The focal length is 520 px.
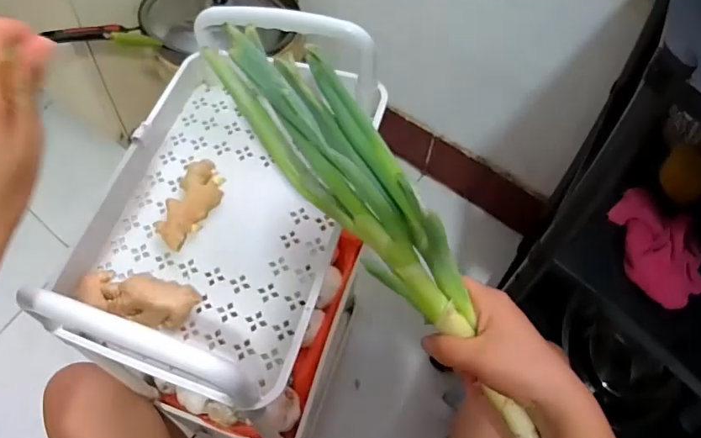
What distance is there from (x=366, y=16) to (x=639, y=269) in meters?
0.716

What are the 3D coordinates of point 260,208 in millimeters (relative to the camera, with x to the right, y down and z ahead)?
(-85, -10, 486)

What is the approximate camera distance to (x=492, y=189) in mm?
1166

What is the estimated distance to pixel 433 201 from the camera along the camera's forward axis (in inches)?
46.72

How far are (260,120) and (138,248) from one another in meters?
0.182

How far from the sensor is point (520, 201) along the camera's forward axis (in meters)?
1.136

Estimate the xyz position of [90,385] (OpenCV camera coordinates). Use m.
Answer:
(-0.282, 0.185, 0.499)

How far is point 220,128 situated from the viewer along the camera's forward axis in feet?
1.772

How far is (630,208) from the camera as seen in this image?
0.580 m

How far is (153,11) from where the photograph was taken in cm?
90.5

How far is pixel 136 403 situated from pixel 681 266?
673 millimetres

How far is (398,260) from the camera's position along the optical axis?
1.267 ft

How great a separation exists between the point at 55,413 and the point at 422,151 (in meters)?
0.945

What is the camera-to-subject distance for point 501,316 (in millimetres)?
382

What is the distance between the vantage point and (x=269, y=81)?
0.379 metres

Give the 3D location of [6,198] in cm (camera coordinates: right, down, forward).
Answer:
(-17.2, -1.3, 22.1)
